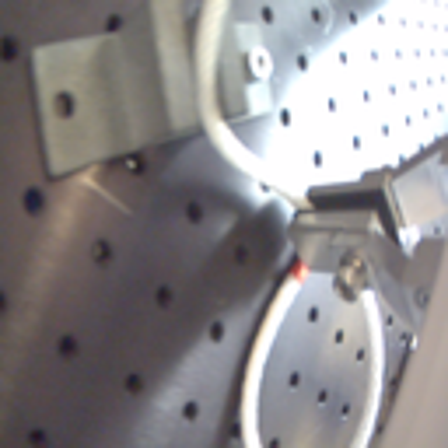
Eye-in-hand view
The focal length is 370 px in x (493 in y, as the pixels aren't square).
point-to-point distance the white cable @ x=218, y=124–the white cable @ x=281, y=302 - 0.065 m
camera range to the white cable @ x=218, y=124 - 0.104 m
